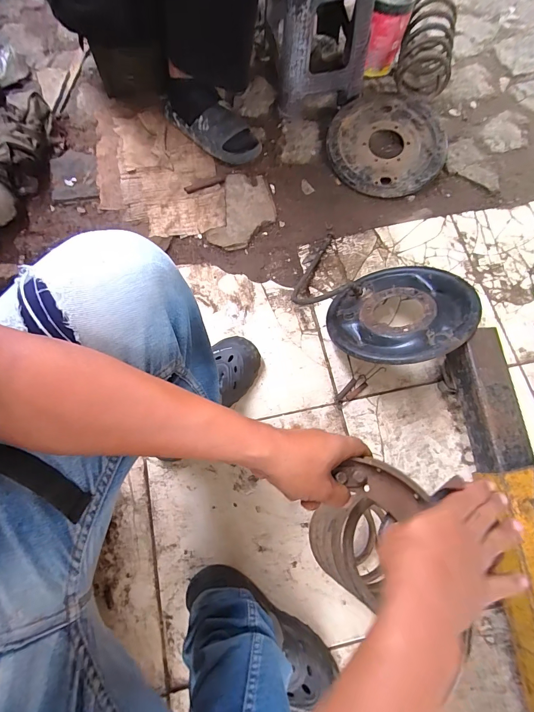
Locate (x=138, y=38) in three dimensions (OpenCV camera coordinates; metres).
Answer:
(-0.296, -0.733, 0.774)

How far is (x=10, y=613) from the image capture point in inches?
10.40

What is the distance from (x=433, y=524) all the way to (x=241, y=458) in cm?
16.8

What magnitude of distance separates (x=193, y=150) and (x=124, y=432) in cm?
88.2

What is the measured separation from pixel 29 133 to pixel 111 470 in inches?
35.65

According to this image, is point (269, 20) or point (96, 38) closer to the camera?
point (96, 38)

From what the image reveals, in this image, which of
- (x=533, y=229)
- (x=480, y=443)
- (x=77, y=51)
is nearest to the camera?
(x=480, y=443)

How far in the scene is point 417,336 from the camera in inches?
23.39

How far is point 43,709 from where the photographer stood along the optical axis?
0.25 metres

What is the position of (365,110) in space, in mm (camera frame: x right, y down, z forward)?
(259, -643, 879)

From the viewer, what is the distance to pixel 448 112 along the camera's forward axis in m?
0.91

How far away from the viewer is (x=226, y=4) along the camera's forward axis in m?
0.69

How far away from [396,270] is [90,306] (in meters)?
0.64

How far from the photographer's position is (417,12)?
84.2cm

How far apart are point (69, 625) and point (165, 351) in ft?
0.80

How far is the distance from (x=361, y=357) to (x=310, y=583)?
16.29 inches

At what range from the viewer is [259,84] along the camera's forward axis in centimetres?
94.6

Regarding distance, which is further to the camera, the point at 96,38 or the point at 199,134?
the point at 199,134

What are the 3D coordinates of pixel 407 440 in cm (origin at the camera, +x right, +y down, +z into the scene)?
(28.0, 16.9, 67.0)

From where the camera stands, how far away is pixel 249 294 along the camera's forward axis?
0.77 m

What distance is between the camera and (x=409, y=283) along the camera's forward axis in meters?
0.71

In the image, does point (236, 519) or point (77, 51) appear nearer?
point (236, 519)

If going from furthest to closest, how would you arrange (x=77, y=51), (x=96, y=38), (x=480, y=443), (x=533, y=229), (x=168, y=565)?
(x=77, y=51) → (x=533, y=229) → (x=96, y=38) → (x=168, y=565) → (x=480, y=443)
